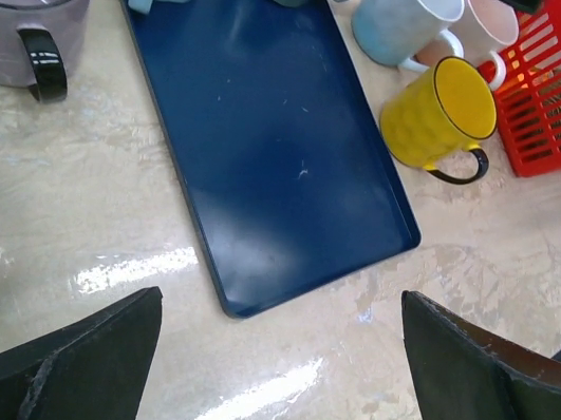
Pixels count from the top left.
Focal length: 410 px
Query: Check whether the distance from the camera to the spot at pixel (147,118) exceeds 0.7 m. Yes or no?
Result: no
